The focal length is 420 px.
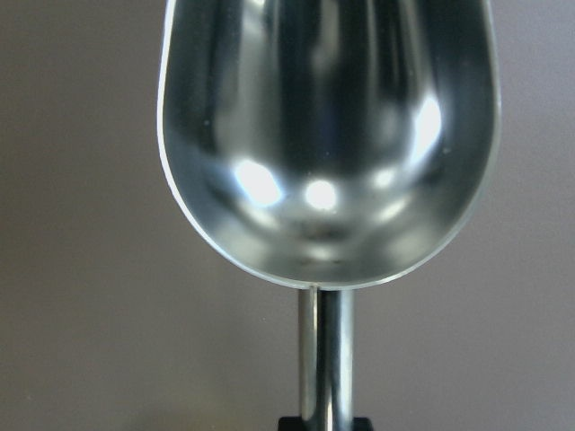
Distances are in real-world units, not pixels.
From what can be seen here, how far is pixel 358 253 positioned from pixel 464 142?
5.3 cm

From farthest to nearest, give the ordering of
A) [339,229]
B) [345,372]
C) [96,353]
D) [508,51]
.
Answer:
[96,353]
[508,51]
[339,229]
[345,372]

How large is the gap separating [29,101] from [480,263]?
309 millimetres

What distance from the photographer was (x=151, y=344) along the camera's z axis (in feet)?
0.94

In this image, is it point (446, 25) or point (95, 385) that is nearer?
point (446, 25)

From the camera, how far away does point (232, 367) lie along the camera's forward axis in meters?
0.29

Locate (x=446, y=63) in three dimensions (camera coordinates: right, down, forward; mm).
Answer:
(52, -50, 138)

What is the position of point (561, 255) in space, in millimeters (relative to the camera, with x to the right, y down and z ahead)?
(197, 30, 298)

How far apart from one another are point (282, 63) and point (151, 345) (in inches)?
8.90

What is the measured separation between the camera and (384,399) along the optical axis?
0.31 meters

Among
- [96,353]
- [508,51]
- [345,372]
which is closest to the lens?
[345,372]

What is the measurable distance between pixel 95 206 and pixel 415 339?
238mm

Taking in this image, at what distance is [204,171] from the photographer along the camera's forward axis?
0.13 metres

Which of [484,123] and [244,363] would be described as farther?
[244,363]

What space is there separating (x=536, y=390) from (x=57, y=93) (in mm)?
397

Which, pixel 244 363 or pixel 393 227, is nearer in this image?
pixel 393 227

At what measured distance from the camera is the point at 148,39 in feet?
0.79

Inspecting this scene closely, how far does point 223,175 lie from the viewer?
133 millimetres

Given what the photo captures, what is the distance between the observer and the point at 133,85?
246 mm

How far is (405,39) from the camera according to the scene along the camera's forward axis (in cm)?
13.3

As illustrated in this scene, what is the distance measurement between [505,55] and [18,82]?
295 millimetres

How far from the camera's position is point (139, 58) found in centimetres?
24.3

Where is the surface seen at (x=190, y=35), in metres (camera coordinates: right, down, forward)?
(-0.030, -0.055, 0.128)
